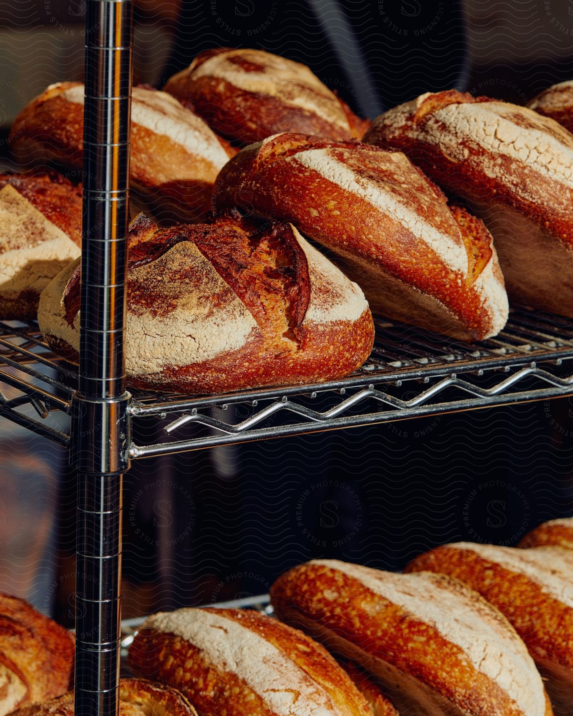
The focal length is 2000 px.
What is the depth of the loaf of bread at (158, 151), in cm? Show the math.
Edges: (14, 120), (211, 205)
Actual span ≈ 14.5 cm
Apparent span = √((211 − 14)² + (205 − 120)²) = 215 px
Depth = focal length × actual span / apparent span = 2000 × 14.5 / 215 = 134.9 cm
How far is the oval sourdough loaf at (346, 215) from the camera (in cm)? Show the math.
Edges: (240, 150), (507, 320)
Actual span ≈ 19.7 cm
Apparent span = √((507 − 240)² + (320 − 150)²) = 317 px
Depth = focal length × actual span / apparent span = 2000 × 19.7 / 317 = 124.3 cm
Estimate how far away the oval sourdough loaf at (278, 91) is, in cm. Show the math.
Edges: (164, 87), (367, 127)
Actual span ≈ 14.6 cm
Apparent span = √((367 − 164)² + (127 − 87)²) = 207 px
Depth = focal length × actual span / apparent span = 2000 × 14.6 / 207 = 141.1 cm
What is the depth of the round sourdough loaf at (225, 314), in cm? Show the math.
Edges: (37, 308), (371, 315)
Actual span ≈ 19.8 cm
Apparent span = √((371 − 37)² + (315 − 308)²) = 334 px
Depth = focal length × actual span / apparent span = 2000 × 19.8 / 334 = 118.6 cm
